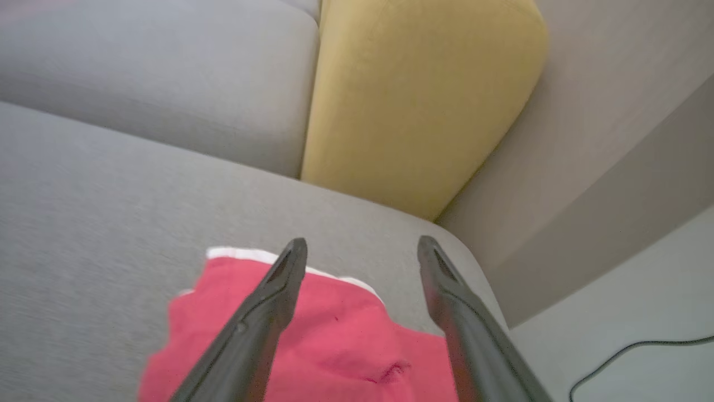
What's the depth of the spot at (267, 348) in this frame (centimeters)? 7.0 centimeters.
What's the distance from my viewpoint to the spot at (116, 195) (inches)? 10.0 inches.
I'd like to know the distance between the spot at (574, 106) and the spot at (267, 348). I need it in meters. 0.491 meters.
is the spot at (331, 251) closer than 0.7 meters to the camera Yes.
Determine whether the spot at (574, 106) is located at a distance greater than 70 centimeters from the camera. No.
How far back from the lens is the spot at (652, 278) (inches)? 17.3 inches.
